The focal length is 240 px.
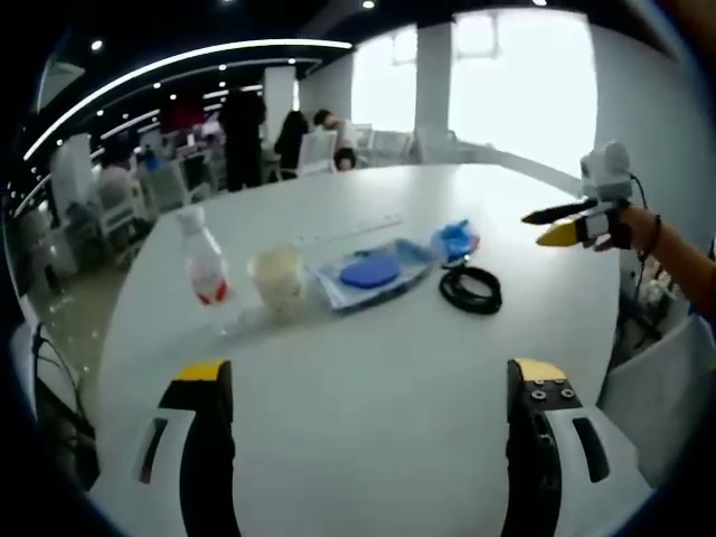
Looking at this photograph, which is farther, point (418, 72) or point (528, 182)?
point (418, 72)

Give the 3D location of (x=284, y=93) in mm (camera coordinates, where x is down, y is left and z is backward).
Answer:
(-3803, 1853, -4087)

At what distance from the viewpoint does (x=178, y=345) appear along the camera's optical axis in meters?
0.248

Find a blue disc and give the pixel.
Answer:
(370,272)

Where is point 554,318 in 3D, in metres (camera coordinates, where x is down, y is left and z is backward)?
(0.095, -0.322, -0.307)

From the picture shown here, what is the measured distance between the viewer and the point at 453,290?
1.179 ft

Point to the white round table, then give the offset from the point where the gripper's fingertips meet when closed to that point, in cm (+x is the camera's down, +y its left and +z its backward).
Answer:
(369, 380), offset (8.1, -0.5, -11.7)

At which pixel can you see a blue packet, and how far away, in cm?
(455, 241), 46.6 cm

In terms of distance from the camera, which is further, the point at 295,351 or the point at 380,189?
the point at 380,189

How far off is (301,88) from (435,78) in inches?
165.66

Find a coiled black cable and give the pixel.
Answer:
(470, 290)

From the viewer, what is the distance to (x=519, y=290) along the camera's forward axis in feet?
1.221

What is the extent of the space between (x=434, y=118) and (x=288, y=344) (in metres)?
3.043

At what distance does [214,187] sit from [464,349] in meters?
2.942

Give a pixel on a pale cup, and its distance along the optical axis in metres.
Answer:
[278,280], 0.269 metres

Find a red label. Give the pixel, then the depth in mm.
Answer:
[203, 264], 220 mm

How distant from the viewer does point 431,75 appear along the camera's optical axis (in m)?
2.204

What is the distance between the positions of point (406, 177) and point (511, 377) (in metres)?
1.043

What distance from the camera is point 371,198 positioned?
0.748 meters

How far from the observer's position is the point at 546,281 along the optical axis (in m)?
0.393

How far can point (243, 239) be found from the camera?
0.507 m

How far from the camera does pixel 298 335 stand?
29.3 cm

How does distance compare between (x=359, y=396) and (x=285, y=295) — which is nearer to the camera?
(x=359, y=396)
